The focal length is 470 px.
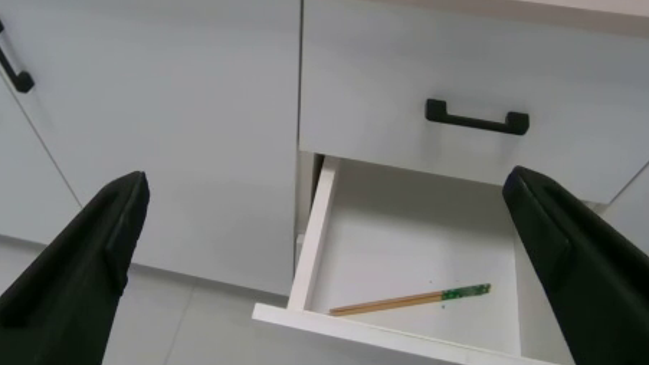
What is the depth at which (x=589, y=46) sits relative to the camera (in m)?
0.420

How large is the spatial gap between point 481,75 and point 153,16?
340 millimetres

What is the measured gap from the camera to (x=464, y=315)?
661 millimetres

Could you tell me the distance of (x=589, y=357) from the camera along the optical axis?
0.095m

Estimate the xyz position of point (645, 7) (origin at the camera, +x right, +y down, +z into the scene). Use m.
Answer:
(0.248, -0.135, 0.379)

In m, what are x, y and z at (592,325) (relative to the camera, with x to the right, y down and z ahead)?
(0.054, 0.029, 0.095)

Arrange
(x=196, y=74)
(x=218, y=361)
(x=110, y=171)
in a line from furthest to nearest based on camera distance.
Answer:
(x=218, y=361)
(x=110, y=171)
(x=196, y=74)

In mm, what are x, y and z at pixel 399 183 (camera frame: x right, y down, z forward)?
(127, 1, 799)

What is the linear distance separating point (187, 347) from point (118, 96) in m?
0.557

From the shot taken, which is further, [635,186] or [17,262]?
[17,262]

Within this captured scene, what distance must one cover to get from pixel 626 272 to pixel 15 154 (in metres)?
0.874

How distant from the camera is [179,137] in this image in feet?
2.060

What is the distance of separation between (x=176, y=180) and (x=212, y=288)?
0.384m

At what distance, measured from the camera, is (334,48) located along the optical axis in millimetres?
476

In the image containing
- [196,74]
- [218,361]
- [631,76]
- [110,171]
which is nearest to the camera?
[631,76]

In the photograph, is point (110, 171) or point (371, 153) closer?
point (371, 153)

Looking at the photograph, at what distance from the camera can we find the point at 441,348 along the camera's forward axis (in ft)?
1.445

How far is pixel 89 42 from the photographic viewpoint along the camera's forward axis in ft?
1.749

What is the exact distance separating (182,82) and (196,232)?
0.328m

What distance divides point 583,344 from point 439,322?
0.586 meters

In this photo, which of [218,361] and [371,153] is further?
[218,361]

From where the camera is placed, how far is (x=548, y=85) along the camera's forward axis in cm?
45.8

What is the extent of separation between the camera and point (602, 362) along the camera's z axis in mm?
91
